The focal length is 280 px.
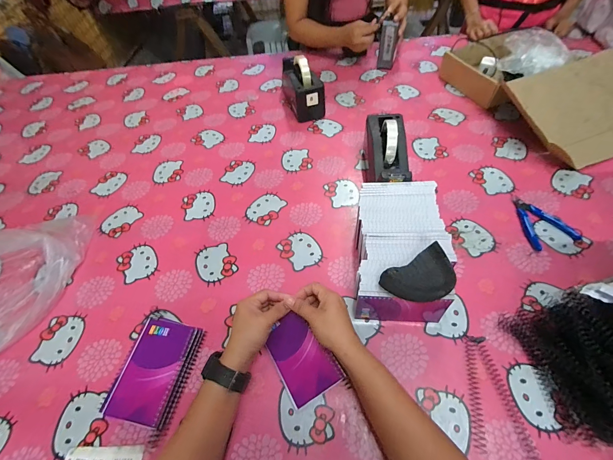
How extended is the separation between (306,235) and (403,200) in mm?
193

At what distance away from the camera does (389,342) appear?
1.433 ft

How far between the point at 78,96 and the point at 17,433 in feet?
3.258

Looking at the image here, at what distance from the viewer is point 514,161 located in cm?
63.2

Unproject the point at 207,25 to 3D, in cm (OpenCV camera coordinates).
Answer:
(-65.6, -134.9, 186.5)

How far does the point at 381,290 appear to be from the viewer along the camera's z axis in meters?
0.400

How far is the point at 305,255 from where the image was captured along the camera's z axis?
1.756ft

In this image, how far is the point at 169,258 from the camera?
55.3cm

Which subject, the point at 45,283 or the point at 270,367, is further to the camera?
the point at 45,283

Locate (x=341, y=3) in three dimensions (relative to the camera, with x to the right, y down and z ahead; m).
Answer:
(0.115, -0.747, 0.931)

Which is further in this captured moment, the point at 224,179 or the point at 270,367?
the point at 224,179

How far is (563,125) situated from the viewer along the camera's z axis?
0.673 meters

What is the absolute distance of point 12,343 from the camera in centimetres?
46.7

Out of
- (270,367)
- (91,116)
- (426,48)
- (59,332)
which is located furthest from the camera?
(426,48)

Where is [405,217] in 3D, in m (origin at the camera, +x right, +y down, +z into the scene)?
(0.166, -0.020, 0.473)

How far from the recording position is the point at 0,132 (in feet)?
2.865

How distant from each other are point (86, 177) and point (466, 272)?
883 millimetres

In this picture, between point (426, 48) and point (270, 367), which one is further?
point (426, 48)

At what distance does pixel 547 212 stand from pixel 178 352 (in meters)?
0.706

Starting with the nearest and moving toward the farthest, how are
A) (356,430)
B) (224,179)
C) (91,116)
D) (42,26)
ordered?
(356,430) < (224,179) < (91,116) < (42,26)

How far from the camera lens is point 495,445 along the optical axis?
356 millimetres

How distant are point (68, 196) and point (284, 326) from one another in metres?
0.630

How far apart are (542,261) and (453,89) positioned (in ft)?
1.836
